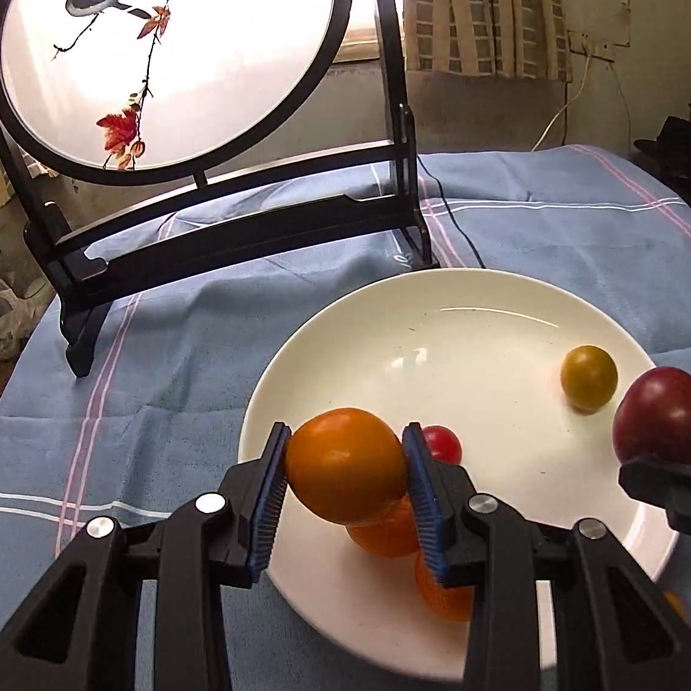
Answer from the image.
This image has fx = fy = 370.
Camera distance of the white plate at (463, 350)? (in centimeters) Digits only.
24.4
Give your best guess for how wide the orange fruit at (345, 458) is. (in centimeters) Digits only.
3.4
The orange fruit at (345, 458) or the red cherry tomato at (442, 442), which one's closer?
orange fruit
